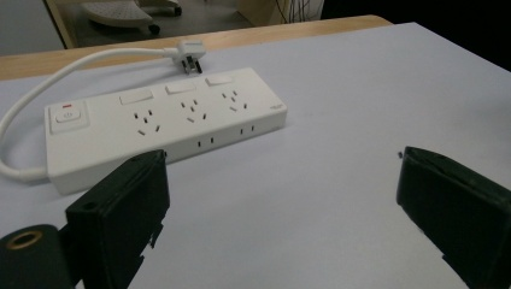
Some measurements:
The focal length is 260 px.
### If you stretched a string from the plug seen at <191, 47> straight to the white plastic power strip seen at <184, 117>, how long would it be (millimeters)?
Looks like 119 millimeters.

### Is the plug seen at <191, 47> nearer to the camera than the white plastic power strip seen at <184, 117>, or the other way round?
Pretty sure it's the white plastic power strip.

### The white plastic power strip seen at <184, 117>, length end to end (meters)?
It's about 0.212 meters long.

